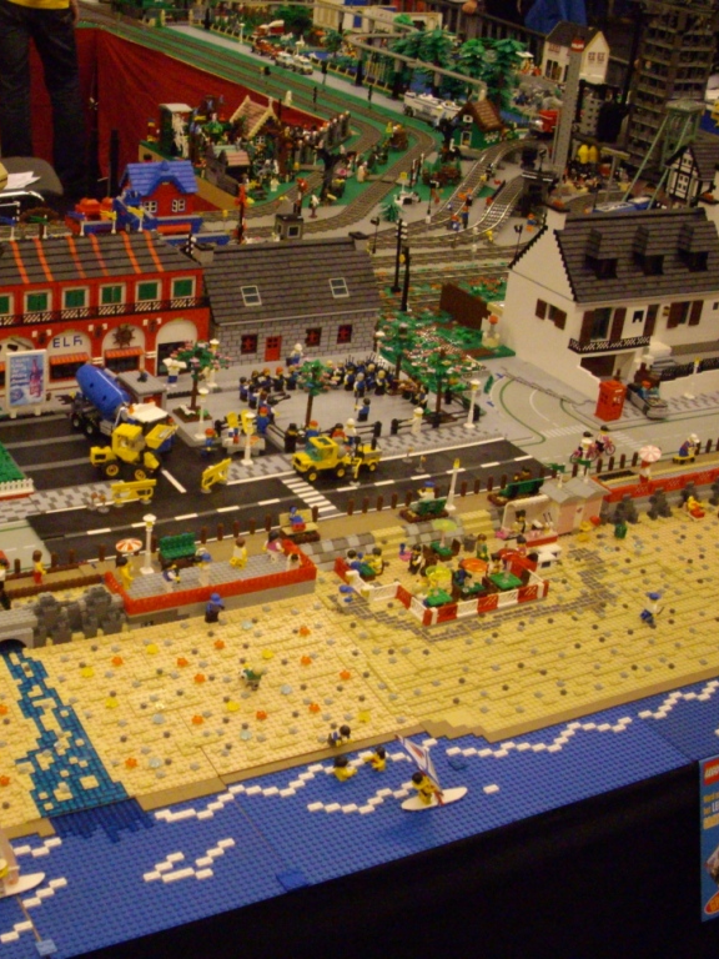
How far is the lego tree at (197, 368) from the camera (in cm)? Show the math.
Endpoints: (197, 342), (197, 414)
True span ≈ 11.2 cm
Span in pixels = 414 - 342 = 72 px
Focal length ≈ 1360 px
Depth = focal length × true span / span in pixels = 1360 × 11.2 / 72 = 211.6 cm
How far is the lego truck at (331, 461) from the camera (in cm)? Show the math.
Endpoints: (291, 460), (381, 453)
True span ≈ 13.1 cm
Span in pixels = √((381 - 291)² + (460 - 453)²) = 90 px
Depth = focal length × true span / span in pixels = 1360 × 13.1 / 90 = 198.0 cm
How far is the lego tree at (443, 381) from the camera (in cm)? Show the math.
Endpoints: (440, 345), (440, 418)
True span ≈ 11.8 cm
Span in pixels = 418 - 345 = 73 px
Depth = focal length × true span / span in pixels = 1360 × 11.8 / 73 = 219.8 cm
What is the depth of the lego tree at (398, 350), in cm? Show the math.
Endpoints: (397, 316), (397, 378)
True span ≈ 10.4 cm
Span in pixels = 378 - 316 = 62 px
Depth = focal length × true span / span in pixels = 1360 × 10.4 / 62 = 228.1 cm
